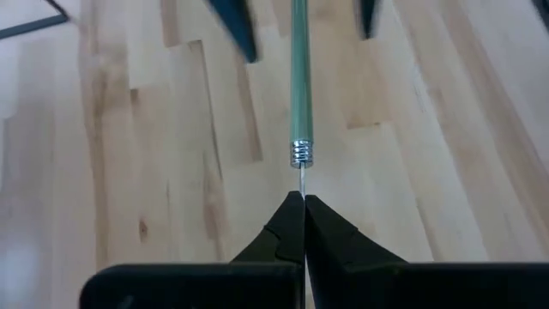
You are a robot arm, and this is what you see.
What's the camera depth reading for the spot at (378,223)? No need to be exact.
Estimated at 25 centimetres.

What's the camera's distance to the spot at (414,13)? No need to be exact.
The spot at (414,13) sits about 30 centimetres away.

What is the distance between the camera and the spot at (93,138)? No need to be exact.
Approximately 29 centimetres.

